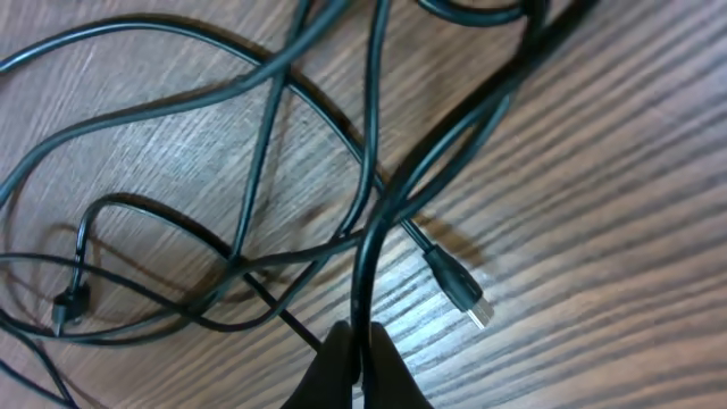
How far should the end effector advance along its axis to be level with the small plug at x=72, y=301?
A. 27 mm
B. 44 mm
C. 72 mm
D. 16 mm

C.

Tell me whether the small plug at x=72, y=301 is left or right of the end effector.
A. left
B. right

A.

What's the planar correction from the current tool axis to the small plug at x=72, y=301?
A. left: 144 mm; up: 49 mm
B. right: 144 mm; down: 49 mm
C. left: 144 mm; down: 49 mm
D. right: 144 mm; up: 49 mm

C.

